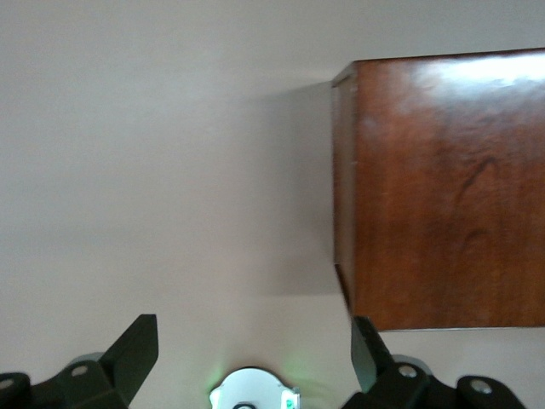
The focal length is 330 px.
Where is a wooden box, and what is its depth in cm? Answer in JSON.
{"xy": [439, 135], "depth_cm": 37.6}
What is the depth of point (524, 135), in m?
0.372
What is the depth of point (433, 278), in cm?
42.2
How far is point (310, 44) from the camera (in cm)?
55.0
